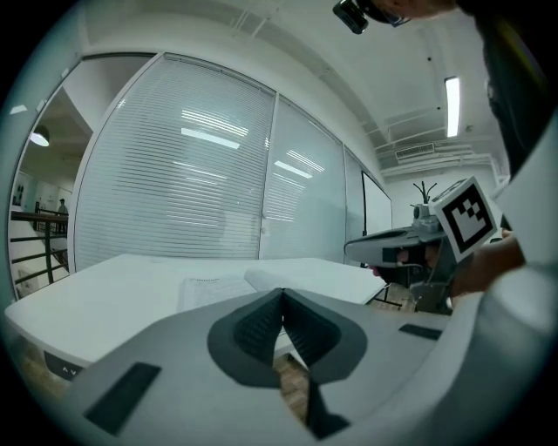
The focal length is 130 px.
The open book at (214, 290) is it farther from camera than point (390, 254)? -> yes
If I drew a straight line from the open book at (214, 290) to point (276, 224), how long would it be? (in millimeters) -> Somewhere around 621 millimeters.
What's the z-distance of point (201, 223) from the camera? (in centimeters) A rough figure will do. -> Roughly 63 centimeters from the viewpoint.
